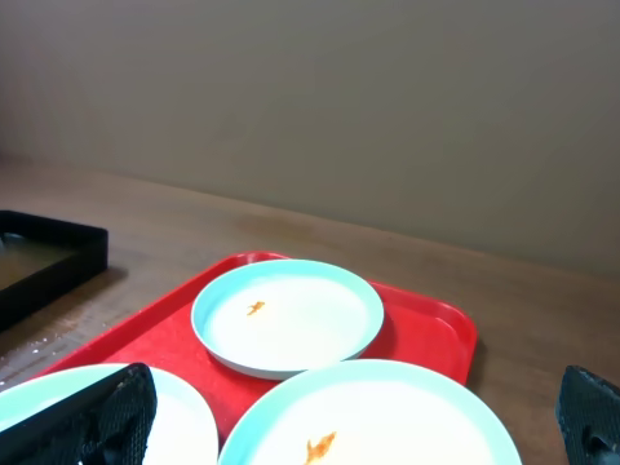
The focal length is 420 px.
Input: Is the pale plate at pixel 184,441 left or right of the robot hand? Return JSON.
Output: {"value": "left"}
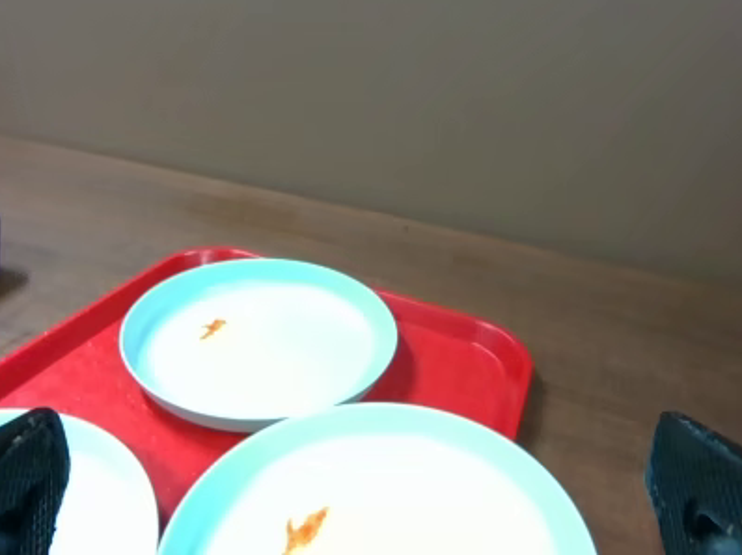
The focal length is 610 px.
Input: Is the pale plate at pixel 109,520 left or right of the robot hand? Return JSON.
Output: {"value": "left"}
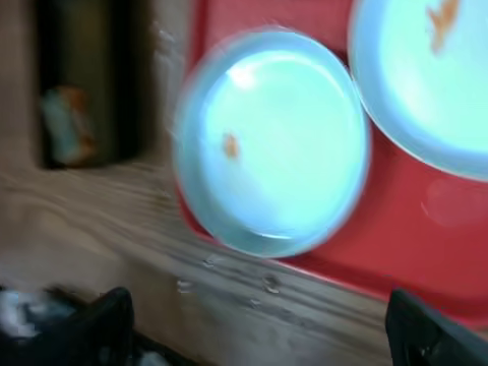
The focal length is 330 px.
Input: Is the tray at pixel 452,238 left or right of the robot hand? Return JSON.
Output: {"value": "right"}
